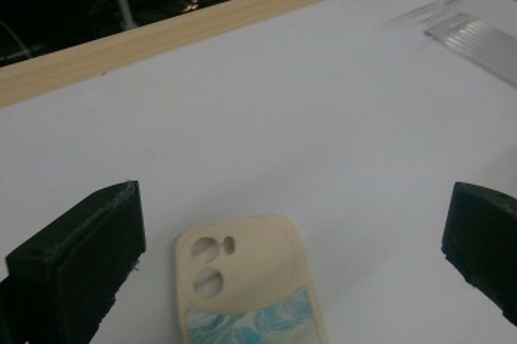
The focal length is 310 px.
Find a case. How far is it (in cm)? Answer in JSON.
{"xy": [249, 280], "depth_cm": 19.2}
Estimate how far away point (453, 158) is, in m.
0.276
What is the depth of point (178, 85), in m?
0.306
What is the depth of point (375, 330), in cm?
19.3
